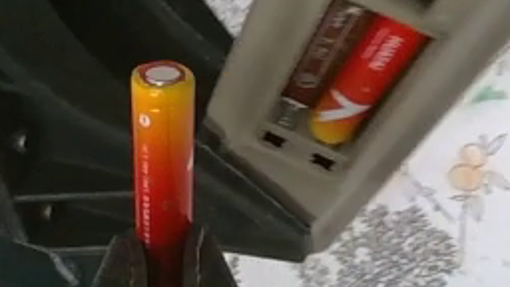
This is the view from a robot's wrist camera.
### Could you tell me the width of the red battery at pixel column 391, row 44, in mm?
It measures about 11 mm.

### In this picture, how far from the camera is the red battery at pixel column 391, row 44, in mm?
Close to 153 mm.

